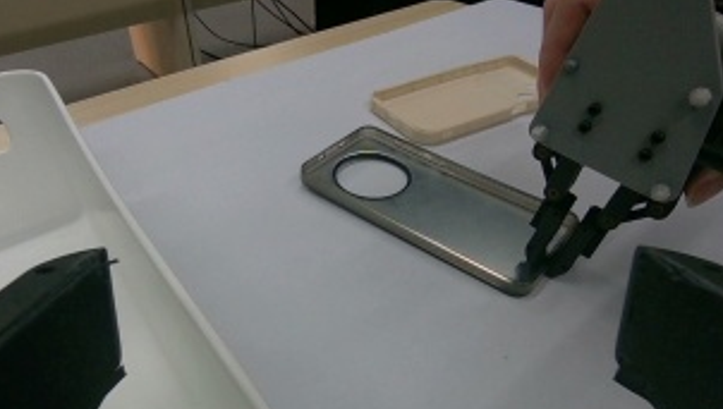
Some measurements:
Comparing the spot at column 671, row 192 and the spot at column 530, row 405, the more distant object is the spot at column 530, row 405.
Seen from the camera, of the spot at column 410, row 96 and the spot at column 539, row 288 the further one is the spot at column 410, row 96.
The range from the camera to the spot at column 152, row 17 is 1623 mm.
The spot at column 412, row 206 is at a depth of 341 mm.
